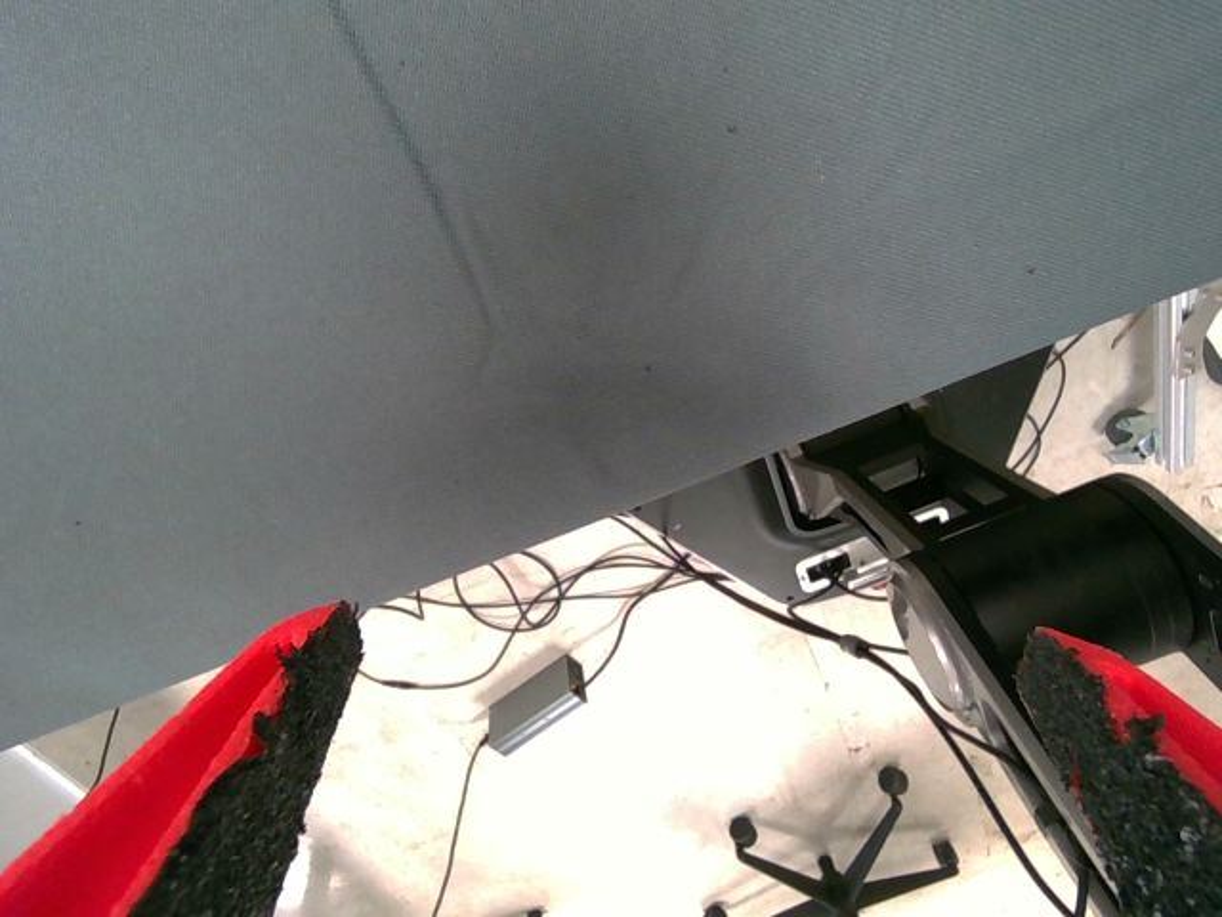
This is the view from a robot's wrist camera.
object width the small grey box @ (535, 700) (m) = 0.09
